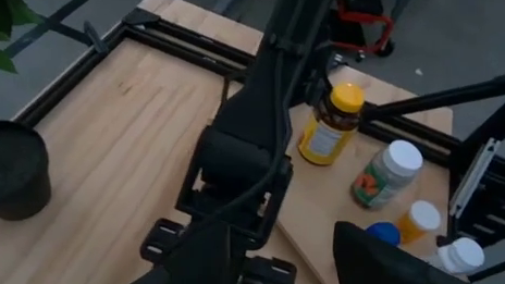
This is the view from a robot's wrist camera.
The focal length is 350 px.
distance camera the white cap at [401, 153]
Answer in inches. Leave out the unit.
18.9
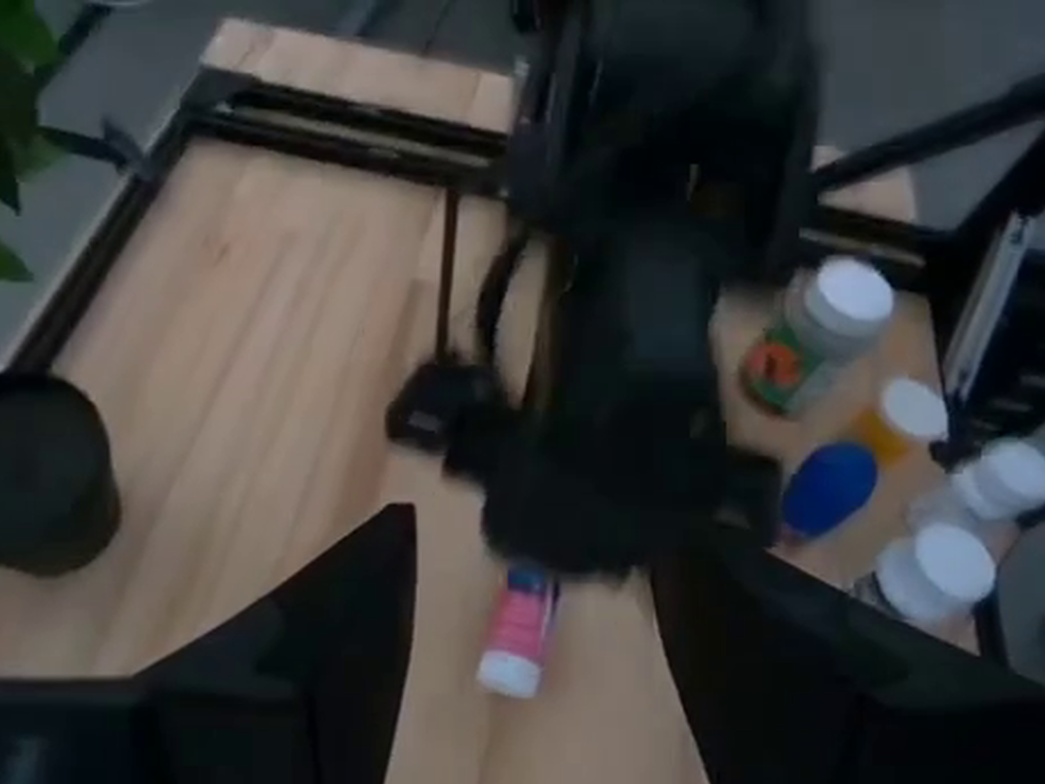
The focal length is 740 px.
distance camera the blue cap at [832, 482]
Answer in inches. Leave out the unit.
16.5
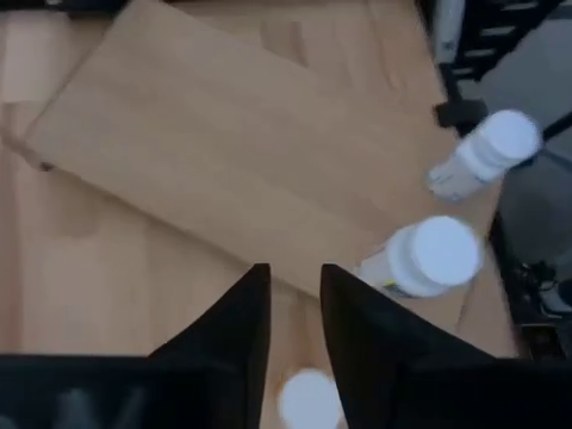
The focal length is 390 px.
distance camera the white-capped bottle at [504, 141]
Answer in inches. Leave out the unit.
10.6
